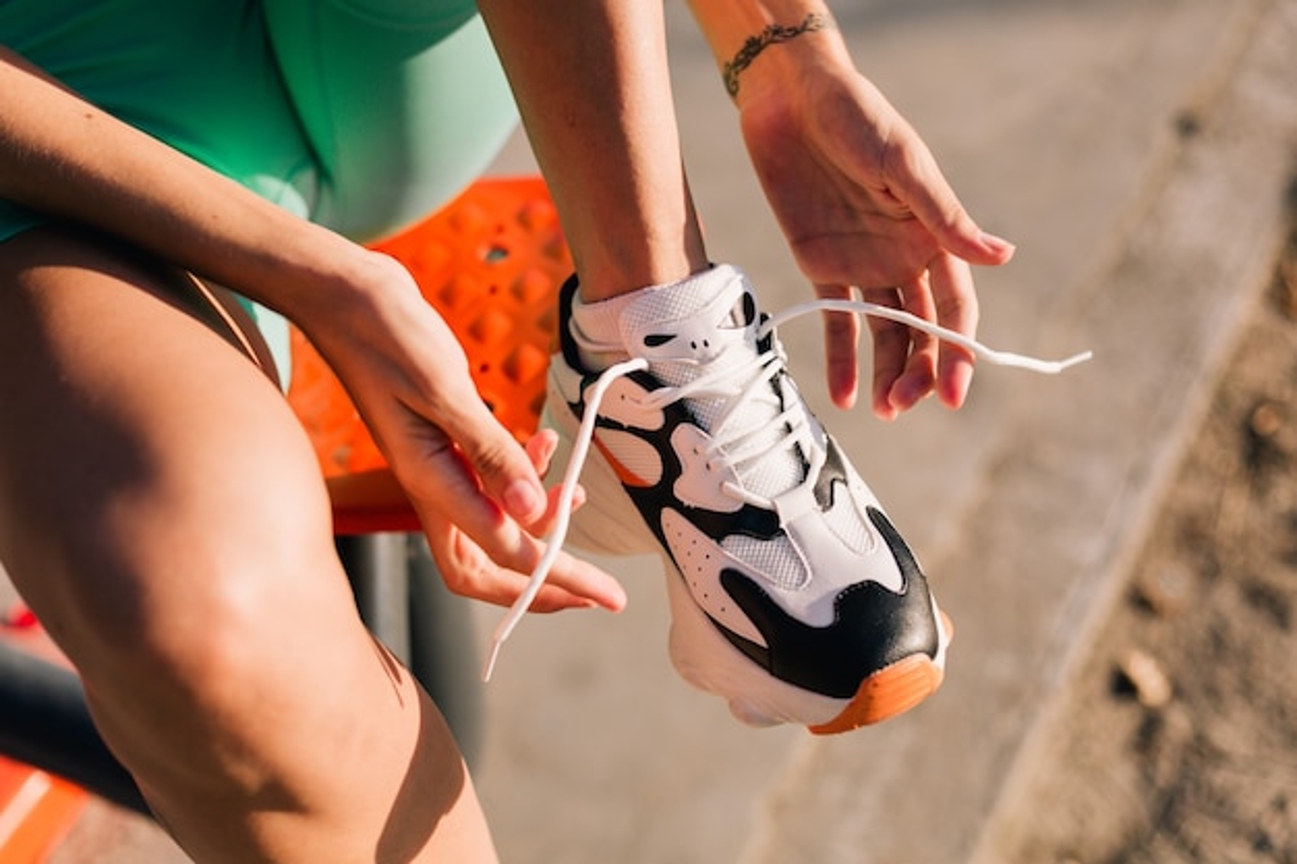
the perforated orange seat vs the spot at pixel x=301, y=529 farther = perforated orange seat
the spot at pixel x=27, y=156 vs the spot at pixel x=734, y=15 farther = spot at pixel x=734, y=15
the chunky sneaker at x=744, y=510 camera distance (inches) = 42
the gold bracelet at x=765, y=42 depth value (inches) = 47
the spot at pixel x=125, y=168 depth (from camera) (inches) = 38
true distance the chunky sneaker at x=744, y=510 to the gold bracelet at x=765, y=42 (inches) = 10
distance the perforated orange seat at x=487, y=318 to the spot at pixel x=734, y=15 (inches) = 8
